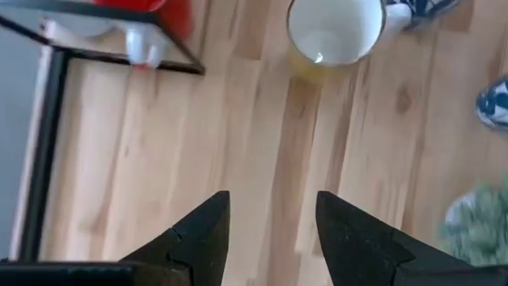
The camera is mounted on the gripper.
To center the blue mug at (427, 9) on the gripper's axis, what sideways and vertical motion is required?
178 millimeters to the right, then 94 millimeters up
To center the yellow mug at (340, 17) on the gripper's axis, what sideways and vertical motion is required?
79 millimeters to the right, then 83 millimeters up
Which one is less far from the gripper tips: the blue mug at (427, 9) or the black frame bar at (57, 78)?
the blue mug
